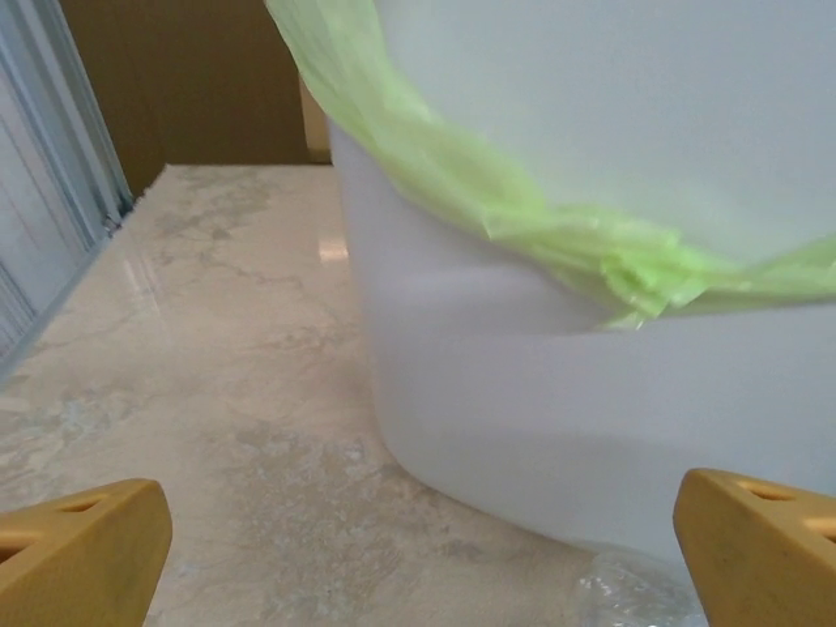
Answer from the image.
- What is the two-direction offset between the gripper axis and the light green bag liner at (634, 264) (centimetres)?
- Shift 4.7 centimetres to the right and 3.3 centimetres up.
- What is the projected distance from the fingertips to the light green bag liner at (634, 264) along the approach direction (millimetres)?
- About 34 millimetres along the axis.
